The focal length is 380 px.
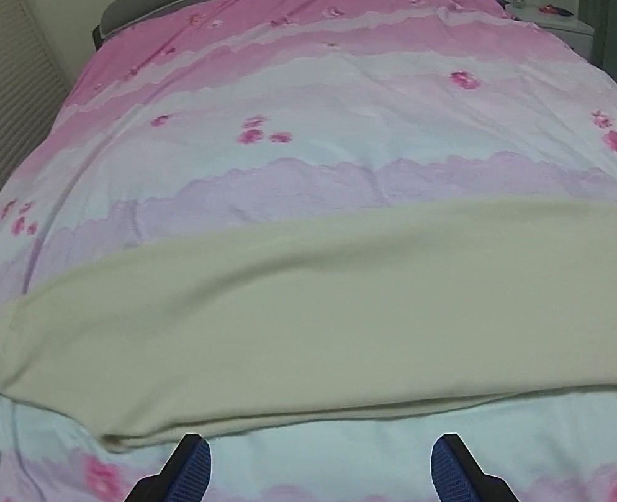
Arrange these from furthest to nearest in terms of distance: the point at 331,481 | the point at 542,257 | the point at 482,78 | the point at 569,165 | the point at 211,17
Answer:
the point at 211,17 → the point at 482,78 → the point at 569,165 → the point at 542,257 → the point at 331,481

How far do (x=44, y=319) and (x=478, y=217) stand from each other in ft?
1.94

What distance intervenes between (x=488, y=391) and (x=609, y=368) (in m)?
0.13

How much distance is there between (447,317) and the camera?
1.085ft

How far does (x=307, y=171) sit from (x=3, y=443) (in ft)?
1.87

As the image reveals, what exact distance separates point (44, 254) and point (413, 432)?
653mm

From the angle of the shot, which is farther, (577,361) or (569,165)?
(569,165)

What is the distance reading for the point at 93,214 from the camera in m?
0.58

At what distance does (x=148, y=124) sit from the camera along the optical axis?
0.72m

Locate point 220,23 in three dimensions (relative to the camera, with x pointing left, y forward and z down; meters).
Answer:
(0.292, 1.103, -0.780)

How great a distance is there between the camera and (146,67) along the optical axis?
42.76 inches

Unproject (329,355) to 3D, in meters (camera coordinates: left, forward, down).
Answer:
(-0.018, 0.329, 0.091)

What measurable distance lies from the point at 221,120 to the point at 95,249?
0.29 m

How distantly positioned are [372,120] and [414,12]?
0.63 meters

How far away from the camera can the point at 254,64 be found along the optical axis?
2.679 feet

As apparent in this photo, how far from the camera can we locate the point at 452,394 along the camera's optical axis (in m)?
0.28

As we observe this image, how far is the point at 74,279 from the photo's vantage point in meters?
0.49

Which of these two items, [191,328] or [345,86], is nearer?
[191,328]

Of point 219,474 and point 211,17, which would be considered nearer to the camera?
point 219,474

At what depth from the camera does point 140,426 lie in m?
0.31

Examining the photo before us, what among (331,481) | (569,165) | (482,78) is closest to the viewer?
(331,481)

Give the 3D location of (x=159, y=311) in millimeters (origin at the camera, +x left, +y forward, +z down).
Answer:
(167, 404, 62)

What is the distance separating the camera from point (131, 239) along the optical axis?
0.51 meters
